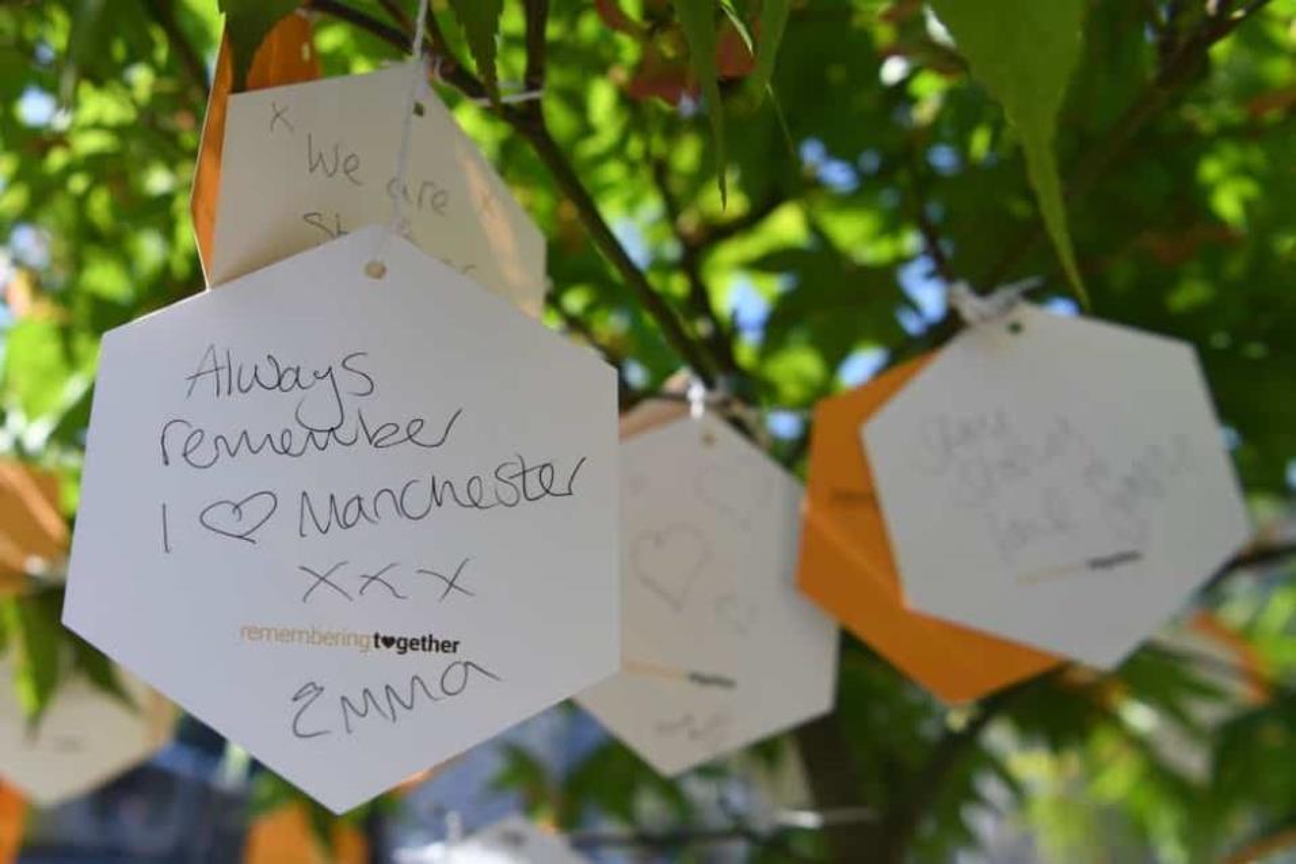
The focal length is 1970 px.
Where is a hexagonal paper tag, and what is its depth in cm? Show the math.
Position in the image: (349, 513)
Edge pixels: (88, 460), (613, 570)
Span in the image = sqrt((613 - 88)^2 + (570 - 460)^2) = 536 px
Real span ≈ 9.8 cm
Distance from the camera = focal length * real span / span in the image = 1970 * 9.8 / 536 = 36.0 cm
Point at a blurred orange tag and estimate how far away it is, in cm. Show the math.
Position in the image: (871, 562)
Edge pixels: (816, 407), (960, 700)
Span in the image = sqrt((960 - 816)^2 + (700 - 407)^2) = 326 px
Real span ≈ 8.1 cm
Distance from the camera = focal length * real span / span in the image = 1970 * 8.1 / 326 = 48.9 cm
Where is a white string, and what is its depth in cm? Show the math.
Position in the image: (988, 301)
Edge pixels: (950, 307), (1043, 284)
Span in the image = sqrt((1043 - 950)^2 + (307 - 284)^2) = 96 px
Real span ≈ 2.3 cm
Distance from the camera = focal length * real span / span in the image = 1970 * 2.3 / 96 = 47.2 cm
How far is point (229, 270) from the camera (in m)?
0.375
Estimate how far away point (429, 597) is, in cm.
35.8
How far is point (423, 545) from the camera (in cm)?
35.9
